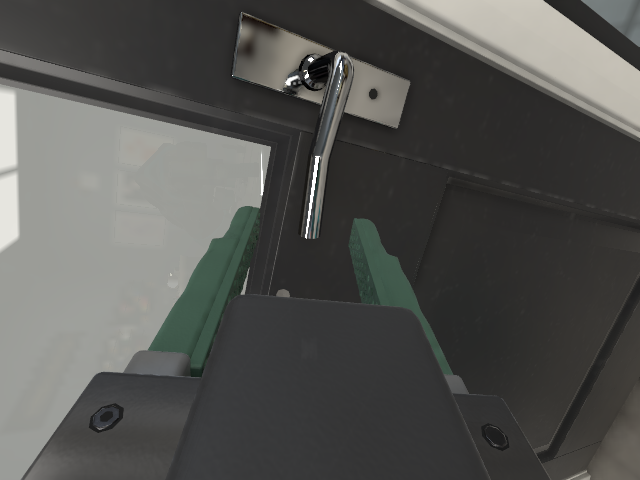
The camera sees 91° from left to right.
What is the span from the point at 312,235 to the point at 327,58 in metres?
0.116

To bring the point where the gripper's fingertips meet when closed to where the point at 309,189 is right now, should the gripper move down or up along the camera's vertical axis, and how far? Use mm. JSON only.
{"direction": "up", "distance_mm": 27}

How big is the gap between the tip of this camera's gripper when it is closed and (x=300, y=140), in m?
0.118

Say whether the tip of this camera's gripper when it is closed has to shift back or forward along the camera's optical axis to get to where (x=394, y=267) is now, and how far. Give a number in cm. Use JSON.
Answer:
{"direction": "back", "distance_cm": 4.3}

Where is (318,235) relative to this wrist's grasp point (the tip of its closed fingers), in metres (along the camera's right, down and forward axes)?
(0.007, 0.004, 0.058)

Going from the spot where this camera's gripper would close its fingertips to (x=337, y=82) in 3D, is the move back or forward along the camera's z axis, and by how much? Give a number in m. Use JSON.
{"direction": "forward", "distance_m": 0.023}

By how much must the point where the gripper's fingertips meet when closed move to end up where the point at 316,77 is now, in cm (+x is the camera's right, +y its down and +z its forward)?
(0.5, -10.9, 5.6)

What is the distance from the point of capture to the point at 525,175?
1.245 ft

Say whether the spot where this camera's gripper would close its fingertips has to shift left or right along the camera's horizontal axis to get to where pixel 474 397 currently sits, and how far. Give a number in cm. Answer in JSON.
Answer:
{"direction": "right", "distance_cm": 3.9}

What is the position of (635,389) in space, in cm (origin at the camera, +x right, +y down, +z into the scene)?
(80.8, 38.3, 80.3)

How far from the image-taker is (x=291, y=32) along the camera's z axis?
0.741 ft

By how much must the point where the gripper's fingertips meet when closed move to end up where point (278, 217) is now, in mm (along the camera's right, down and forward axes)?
(-29, -13, 107)

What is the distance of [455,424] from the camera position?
35 mm

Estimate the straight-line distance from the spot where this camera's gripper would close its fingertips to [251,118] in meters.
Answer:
0.120

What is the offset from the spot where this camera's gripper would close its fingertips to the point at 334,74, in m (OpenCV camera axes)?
(0.016, -0.094, 0.023)

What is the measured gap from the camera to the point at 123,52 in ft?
0.645

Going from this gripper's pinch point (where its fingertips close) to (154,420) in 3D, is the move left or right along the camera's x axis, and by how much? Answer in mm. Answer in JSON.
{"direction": "left", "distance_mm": 20}

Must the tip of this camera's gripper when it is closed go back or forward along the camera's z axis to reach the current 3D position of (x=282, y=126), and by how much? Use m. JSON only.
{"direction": "forward", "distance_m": 0.082}
